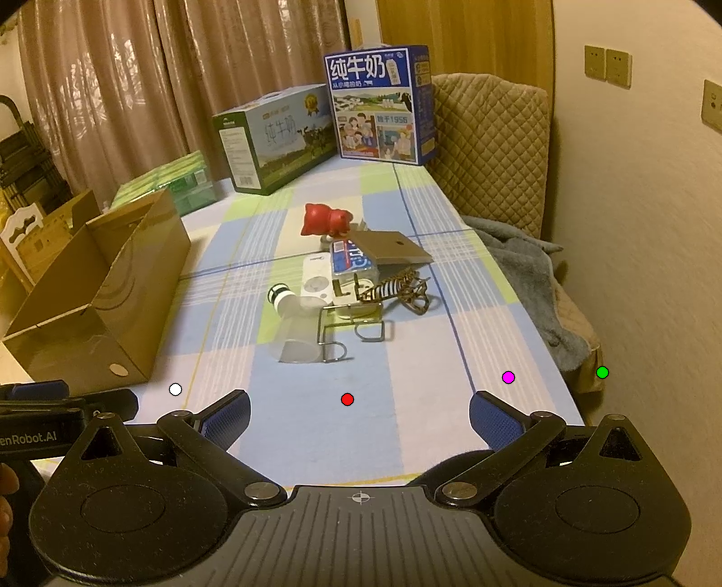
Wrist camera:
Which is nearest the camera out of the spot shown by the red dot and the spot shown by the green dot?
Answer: The spot shown by the red dot
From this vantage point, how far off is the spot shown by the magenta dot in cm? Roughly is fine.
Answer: 30 centimetres
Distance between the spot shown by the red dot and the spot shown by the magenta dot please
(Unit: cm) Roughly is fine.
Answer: 16 centimetres
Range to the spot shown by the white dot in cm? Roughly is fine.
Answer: 34 centimetres
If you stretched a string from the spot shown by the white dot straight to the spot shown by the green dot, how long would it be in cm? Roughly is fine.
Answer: 94 centimetres
